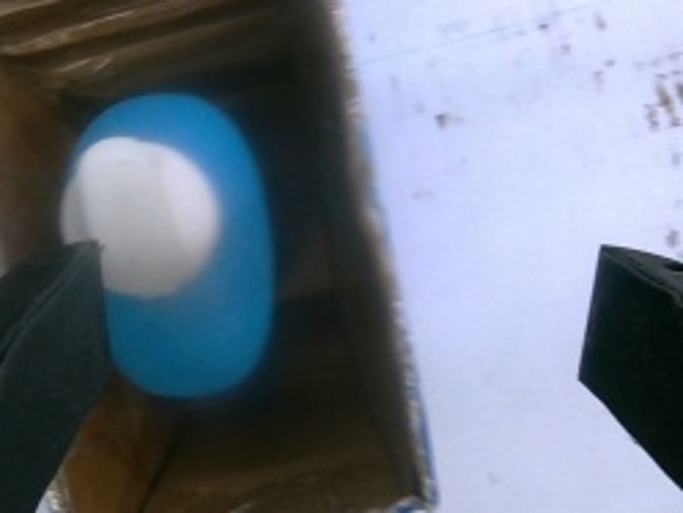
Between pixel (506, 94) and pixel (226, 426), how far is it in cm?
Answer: 23
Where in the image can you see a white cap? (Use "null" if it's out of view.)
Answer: (176, 242)
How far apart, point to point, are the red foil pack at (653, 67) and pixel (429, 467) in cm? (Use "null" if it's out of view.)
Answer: null
